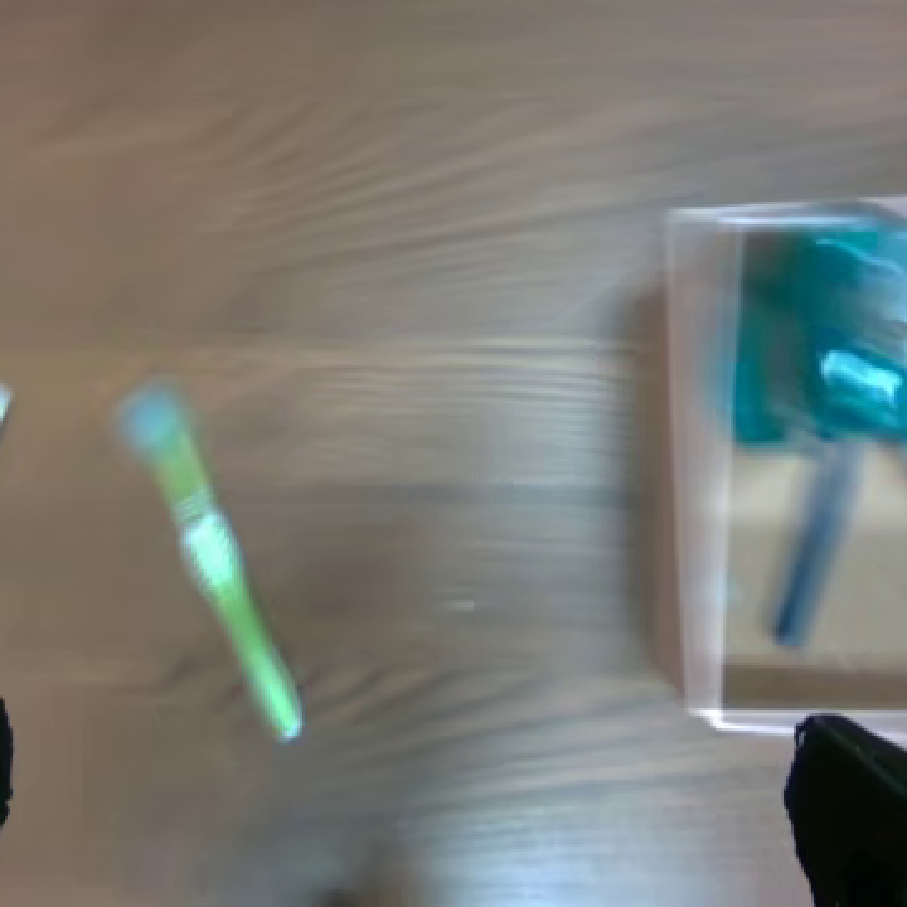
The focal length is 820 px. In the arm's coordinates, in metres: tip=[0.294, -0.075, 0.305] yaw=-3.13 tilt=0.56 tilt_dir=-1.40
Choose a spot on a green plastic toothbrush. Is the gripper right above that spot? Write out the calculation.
Green plastic toothbrush: pixel (154, 416)
Spot straight below the gripper: (455, 582)
Offset right in the picture ~ -0.157 m
Offset up in the picture ~ 0.083 m
Picture right, in the arm's axes = (cos(yaw), sin(yaw)) = (cos(-3.13), sin(-3.13)) = (-1.000, -0.012)
Picture up, in the arm's axes = (-sin(yaw), cos(yaw)) = (0.012, -1.000)
Move = offset right * picture right + offset up * picture up = -0.157 * (-1.000, -0.012) + 0.083 * (0.012, -1.000) = (0.158, -0.081) m
Goal = tip + move = (0.294, -0.075) + (0.158, -0.081) = (0.452, -0.156) m
Distance to move = sqrt(0.158**2 + (-0.081)**2) = 0.178 m
Lined up (within 0.02 m)? 0.178 >= 0.02, so no
